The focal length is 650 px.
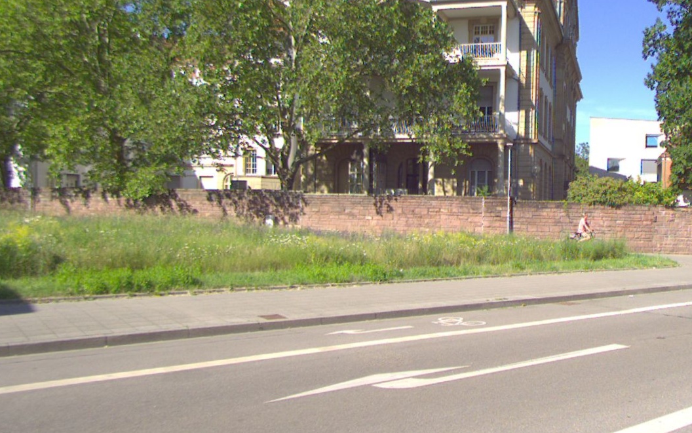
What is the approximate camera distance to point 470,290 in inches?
515

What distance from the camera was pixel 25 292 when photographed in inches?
431

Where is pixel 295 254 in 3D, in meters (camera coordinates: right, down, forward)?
(-1.09, 0.84, 15.09)

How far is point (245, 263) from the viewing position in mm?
14609

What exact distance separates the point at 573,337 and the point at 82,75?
3286 cm

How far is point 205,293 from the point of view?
39.2 ft

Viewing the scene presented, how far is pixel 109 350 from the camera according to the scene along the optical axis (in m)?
8.15

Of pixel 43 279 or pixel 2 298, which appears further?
pixel 43 279

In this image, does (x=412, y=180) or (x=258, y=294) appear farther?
(x=412, y=180)

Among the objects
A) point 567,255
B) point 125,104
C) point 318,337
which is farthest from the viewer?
point 125,104

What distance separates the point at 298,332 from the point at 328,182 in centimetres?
3769

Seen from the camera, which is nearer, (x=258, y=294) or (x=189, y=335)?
(x=189, y=335)

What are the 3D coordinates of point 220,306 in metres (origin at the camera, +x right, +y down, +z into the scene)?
(-1.92, 1.36, 10.64)

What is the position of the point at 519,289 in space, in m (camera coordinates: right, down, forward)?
(3.69, 1.50, 13.42)

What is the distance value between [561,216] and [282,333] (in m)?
22.5

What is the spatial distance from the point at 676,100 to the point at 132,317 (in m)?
36.8

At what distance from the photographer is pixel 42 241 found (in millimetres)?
13463

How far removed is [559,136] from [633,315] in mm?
42934

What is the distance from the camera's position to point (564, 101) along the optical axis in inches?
2022

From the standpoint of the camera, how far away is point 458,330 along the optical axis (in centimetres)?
922

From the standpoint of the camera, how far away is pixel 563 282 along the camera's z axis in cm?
1487

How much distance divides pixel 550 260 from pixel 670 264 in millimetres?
5246

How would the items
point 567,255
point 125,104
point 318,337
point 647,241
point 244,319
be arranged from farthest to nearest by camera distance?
point 125,104
point 647,241
point 567,255
point 244,319
point 318,337
